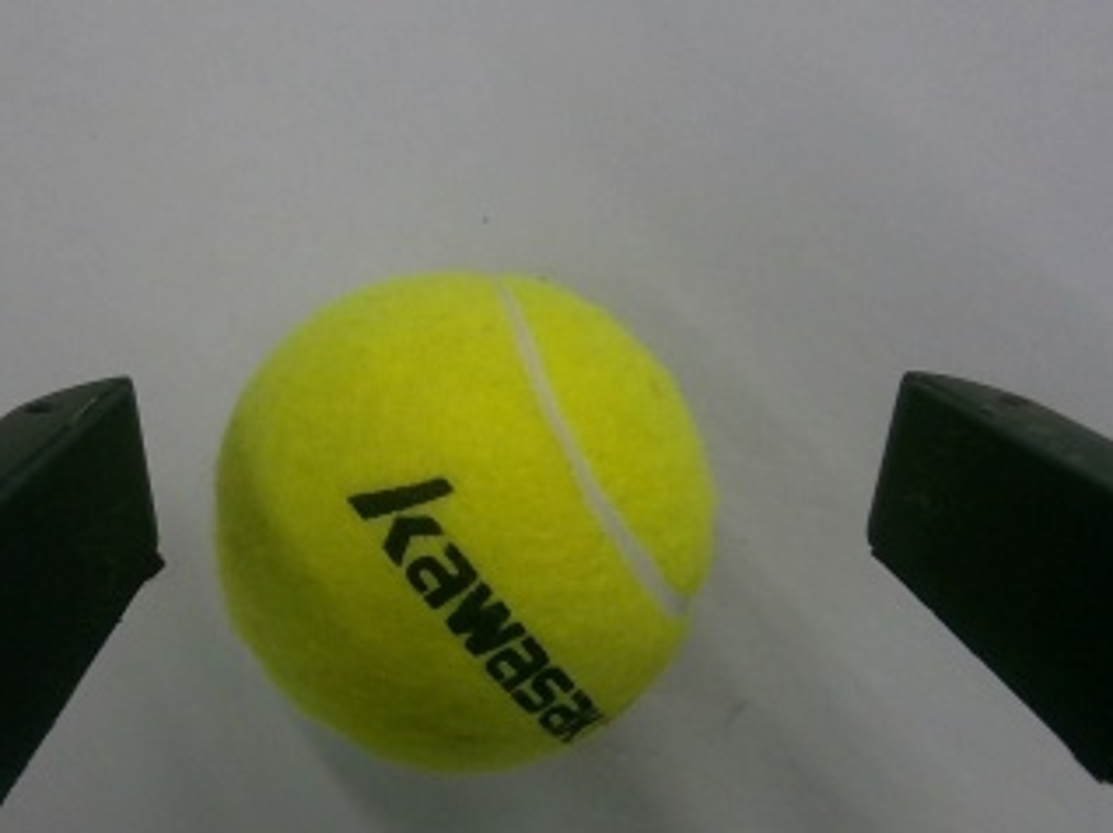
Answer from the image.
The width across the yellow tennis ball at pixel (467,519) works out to 5.9 centimetres.
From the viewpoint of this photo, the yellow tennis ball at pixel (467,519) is 7.6 centimetres away.
